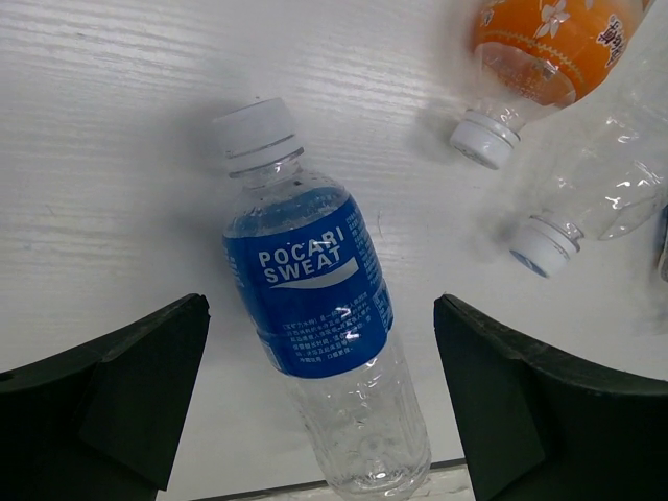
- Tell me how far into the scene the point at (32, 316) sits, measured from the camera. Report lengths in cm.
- 18.7 cm
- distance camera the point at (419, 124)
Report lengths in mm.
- 217 mm
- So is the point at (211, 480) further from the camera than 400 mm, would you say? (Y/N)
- N
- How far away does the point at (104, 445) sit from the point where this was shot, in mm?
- 85 mm
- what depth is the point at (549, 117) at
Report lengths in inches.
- 9.6 in
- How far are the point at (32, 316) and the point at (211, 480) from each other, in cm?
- 14.4 cm
